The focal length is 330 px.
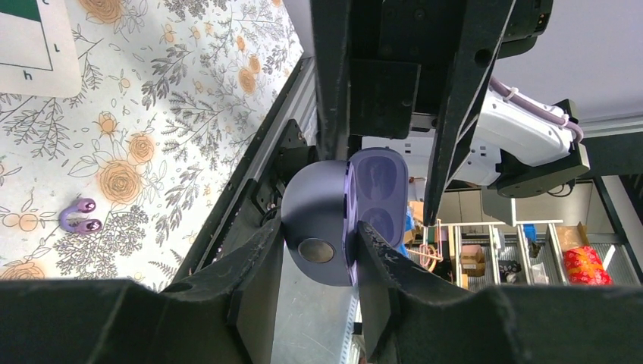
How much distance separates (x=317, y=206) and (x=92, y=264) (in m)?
0.26

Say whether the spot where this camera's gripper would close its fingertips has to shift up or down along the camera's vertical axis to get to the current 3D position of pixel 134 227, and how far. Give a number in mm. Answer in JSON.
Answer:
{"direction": "down", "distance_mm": 22}

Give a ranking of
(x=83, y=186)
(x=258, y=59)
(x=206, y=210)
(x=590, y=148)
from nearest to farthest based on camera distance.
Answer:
(x=83, y=186) < (x=206, y=210) < (x=258, y=59) < (x=590, y=148)

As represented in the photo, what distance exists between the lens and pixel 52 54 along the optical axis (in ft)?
0.86

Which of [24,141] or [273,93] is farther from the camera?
[273,93]

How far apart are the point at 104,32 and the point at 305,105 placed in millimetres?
405

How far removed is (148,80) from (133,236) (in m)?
0.16

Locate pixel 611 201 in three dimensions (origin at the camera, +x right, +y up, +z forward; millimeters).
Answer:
(3467, -191, 3874)

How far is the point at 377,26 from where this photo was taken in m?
0.17

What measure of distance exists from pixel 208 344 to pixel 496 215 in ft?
3.76

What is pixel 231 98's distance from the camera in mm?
462

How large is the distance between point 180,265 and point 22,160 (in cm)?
17.2

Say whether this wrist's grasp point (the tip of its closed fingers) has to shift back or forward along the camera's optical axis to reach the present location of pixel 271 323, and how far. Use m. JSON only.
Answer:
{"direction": "back", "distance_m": 0.037}

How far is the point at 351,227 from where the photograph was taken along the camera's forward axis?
0.13 metres

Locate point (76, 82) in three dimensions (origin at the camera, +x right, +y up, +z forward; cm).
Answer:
(-21.1, 8.8, 27.6)

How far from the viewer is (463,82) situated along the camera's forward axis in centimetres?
14.7

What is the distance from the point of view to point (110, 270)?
28.8 centimetres

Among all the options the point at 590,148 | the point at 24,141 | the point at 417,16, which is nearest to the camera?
the point at 417,16

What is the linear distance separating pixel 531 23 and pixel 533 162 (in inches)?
9.37

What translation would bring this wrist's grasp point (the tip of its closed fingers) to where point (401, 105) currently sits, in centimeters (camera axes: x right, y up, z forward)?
(4.8, 6.6, 4.2)

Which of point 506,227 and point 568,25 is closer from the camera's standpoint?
point 568,25

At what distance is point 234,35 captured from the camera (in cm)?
48.0

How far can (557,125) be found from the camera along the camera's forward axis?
376 mm

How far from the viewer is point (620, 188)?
3.90m

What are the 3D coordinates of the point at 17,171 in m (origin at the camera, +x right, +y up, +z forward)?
(-0.223, 0.011, 0.235)

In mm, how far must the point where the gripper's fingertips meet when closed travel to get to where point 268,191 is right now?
370

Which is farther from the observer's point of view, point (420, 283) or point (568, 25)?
point (568, 25)
